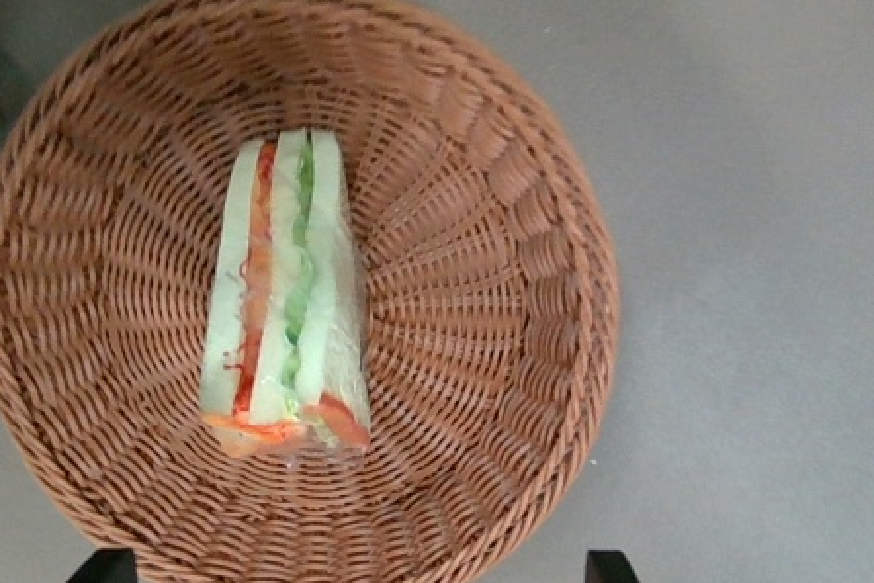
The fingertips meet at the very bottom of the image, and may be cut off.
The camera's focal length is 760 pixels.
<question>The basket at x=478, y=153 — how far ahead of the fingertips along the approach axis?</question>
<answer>Roughly 8.0 in</answer>
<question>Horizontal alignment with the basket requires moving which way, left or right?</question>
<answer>Right</answer>
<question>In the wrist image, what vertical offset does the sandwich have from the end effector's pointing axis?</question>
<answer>1.5 in up</answer>
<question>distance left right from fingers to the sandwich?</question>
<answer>1.5 in to the left</answer>
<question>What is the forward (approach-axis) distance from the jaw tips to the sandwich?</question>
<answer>Roughly 5.2 in</answer>
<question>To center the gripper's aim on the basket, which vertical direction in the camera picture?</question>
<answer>Up</answer>
